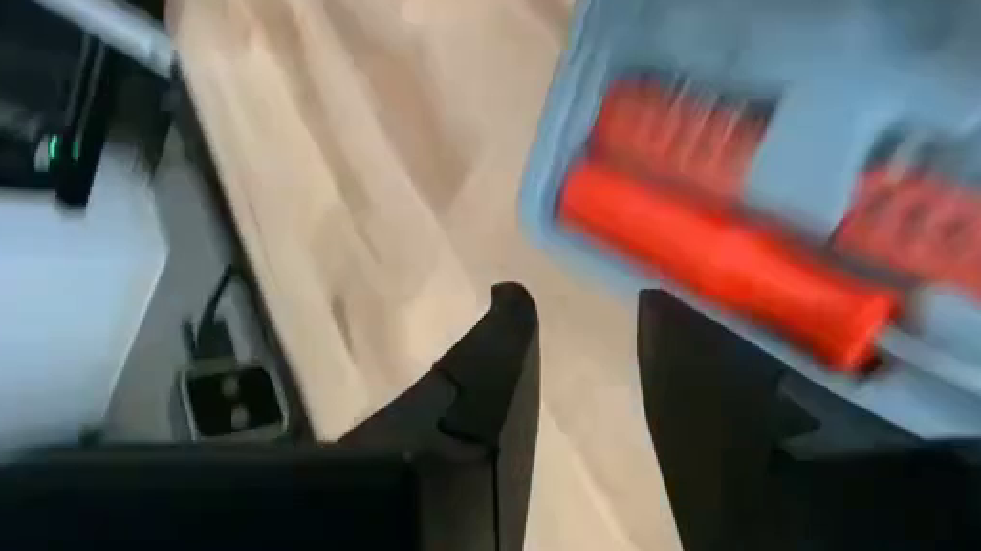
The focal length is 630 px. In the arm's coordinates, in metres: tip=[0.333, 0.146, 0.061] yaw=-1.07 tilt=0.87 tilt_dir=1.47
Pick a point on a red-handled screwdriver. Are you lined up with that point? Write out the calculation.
Red-handled screwdriver: at (729, 257)
Where the gripper would land, going straight down: (770, 302)
Offset right in the image ≈ 0.005 m (measured in the arm's xy plane; from this camera angle, the point appears left of the landing spot)
Offset up in the image ≈ 0.012 m
Image right, in the arm's axes = (cos(yaw), sin(yaw)) = (cos(-1.07), sin(-1.07)) = (0.480, -0.877)
Image up, in the arm's axes = (-sin(yaw), cos(yaw)) = (0.877, 0.480)
Move = offset right × image right + offset up × image up = 0.005 × (0.480, -0.877) + 0.012 × (0.877, 0.480) = (0.013, 0.001) m
Target = tip + move = (0.333, 0.146) + (0.013, 0.001) = (0.346, 0.147) m
Length of the move = √(0.013² + 0.001²) = 0.013 m
Lined up (within 0.02 m)? 0.013 < 0.02, so yes
